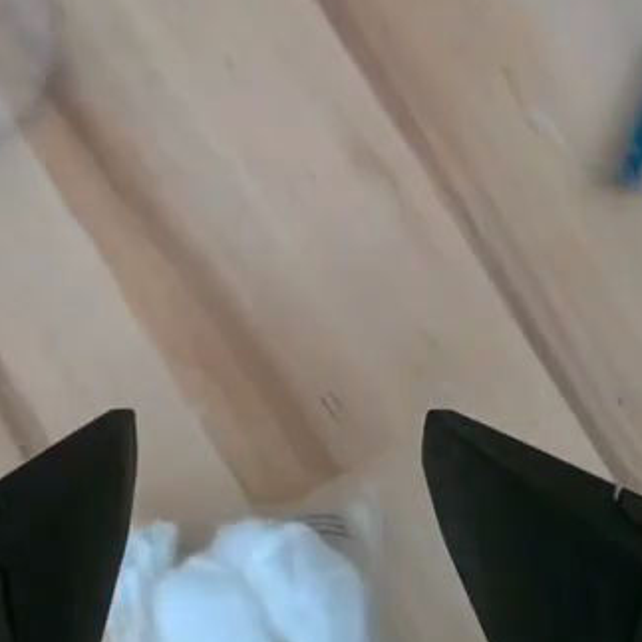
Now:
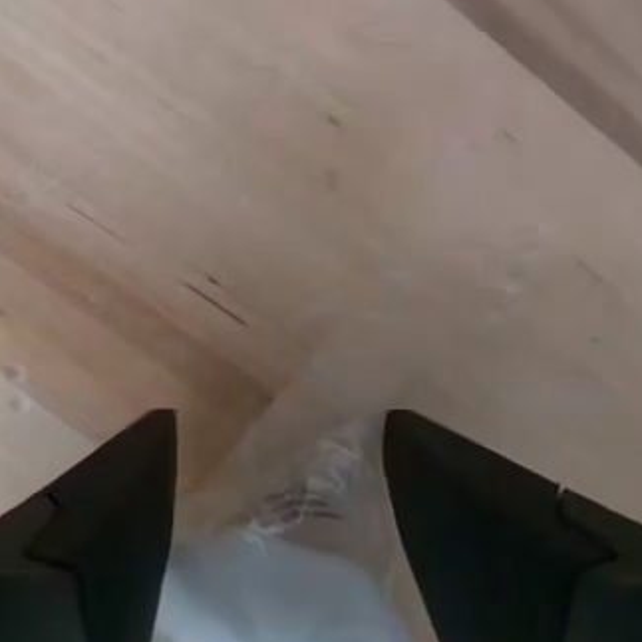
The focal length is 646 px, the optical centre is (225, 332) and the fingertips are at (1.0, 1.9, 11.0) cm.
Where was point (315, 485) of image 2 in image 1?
[346, 513]
